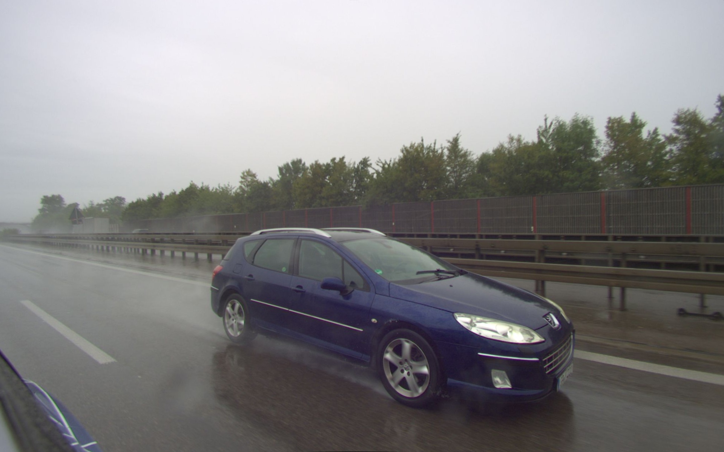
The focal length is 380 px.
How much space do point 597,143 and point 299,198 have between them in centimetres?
2977

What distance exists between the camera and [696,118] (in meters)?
21.5

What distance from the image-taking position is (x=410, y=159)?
113 feet

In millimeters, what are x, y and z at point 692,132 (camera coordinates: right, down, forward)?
(19355, -5185, 21652)

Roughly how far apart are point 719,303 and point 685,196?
62.0 ft

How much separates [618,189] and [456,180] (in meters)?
11.4

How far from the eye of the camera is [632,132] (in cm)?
2619

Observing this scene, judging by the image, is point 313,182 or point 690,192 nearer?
point 690,192

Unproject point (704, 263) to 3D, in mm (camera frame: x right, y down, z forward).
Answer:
(5940, 642, 6425)

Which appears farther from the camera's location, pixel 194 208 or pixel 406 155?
pixel 194 208

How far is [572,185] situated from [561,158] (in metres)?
2.22

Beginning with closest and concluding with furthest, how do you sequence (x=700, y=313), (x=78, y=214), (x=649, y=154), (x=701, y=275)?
(x=701, y=275) → (x=700, y=313) → (x=649, y=154) → (x=78, y=214)

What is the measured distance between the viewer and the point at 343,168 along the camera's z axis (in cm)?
4255

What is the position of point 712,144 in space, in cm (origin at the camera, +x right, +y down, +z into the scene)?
(2073, -455, 2187)

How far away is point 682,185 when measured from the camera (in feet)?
68.7

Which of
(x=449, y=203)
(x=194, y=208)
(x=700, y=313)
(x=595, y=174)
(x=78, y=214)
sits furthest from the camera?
(x=194, y=208)

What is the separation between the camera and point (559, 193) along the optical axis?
27.4m

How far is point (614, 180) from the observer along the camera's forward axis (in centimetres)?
2421

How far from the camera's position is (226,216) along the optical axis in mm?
57517

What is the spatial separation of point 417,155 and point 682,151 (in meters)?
18.5

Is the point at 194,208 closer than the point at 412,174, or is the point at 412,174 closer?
the point at 412,174

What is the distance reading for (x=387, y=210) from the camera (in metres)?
34.3

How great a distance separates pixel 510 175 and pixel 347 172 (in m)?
19.0
